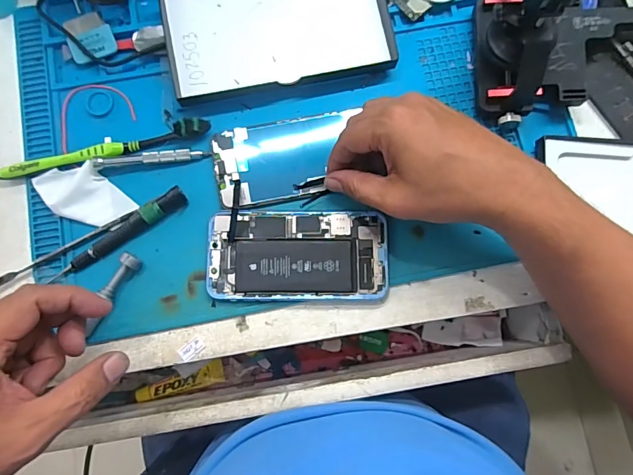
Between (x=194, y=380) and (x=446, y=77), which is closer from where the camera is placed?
(x=446, y=77)

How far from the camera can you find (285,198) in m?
0.366

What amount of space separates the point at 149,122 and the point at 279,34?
0.462ft

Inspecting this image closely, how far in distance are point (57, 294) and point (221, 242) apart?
0.126 meters

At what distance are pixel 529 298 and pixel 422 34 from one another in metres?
0.256

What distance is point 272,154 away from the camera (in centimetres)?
37.0

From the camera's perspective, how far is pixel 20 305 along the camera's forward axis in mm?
256

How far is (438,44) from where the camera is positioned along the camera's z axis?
401mm

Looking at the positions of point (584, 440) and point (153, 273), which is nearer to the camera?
point (153, 273)

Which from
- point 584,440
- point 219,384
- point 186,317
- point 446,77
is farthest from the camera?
point 584,440

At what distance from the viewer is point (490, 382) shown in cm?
51.7

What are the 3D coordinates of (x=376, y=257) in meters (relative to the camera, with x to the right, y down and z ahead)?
(0.049, 0.016, 0.359)

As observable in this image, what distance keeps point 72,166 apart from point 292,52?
0.711 feet

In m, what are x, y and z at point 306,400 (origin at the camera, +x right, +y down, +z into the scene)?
(-0.009, 0.137, 0.364)

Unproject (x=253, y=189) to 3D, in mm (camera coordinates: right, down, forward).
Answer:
(-55, -42, 367)

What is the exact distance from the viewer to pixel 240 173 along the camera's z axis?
36.7cm

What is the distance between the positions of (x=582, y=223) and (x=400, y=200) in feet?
0.373

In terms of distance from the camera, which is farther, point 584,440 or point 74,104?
point 584,440

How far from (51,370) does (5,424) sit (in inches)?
2.32

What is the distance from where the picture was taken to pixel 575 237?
274 millimetres

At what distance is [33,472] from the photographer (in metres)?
1.052

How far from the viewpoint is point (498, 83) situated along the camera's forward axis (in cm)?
37.4

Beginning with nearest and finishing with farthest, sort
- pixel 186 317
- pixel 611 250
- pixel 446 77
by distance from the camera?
1. pixel 611 250
2. pixel 186 317
3. pixel 446 77
